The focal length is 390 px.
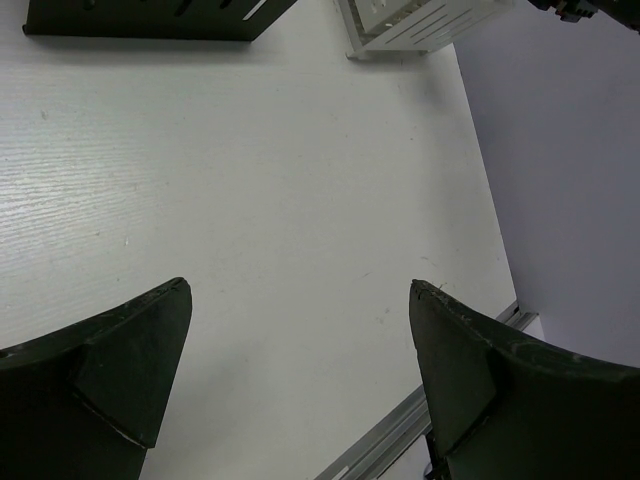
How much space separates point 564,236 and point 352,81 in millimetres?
458

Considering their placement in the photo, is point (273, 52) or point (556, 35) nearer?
point (273, 52)

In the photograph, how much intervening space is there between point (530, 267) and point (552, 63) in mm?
340

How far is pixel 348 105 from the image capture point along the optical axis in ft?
1.497

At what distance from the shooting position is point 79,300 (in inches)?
10.19

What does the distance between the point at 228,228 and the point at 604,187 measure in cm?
58.8

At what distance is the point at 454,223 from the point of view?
578 millimetres

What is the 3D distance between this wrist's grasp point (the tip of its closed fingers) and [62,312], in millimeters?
190

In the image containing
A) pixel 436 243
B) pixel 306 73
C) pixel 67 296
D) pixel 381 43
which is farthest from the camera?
pixel 436 243

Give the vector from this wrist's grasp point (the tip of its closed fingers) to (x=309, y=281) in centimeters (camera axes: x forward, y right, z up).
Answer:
(23.9, 0.2, -2.0)

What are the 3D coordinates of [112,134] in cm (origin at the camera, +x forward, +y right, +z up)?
(28.5, -14.6, 8.0)

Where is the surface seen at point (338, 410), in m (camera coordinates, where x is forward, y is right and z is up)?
(0.394, 0.026, -0.168)

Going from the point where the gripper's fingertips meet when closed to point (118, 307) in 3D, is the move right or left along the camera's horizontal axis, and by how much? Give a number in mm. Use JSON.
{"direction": "left", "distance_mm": 49}

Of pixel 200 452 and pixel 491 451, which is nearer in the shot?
pixel 491 451

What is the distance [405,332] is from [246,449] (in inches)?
9.23

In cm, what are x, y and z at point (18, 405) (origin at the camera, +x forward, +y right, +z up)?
(6.3, -4.8, -2.6)

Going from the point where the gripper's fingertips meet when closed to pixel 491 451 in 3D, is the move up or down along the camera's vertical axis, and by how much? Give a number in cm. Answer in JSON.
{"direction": "down", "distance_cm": 2.6}

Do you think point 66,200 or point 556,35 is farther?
point 556,35

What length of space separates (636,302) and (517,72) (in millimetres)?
413

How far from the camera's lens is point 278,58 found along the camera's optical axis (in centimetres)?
39.6

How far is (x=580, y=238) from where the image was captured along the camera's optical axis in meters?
0.638

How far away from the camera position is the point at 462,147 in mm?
621

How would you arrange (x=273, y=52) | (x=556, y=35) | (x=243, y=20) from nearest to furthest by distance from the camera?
(x=243, y=20) < (x=273, y=52) < (x=556, y=35)

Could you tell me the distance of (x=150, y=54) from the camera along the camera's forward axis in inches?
12.20

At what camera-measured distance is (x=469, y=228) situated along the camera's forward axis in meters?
0.605

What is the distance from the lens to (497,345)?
3.25 inches

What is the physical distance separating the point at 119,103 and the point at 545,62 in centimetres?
62.9
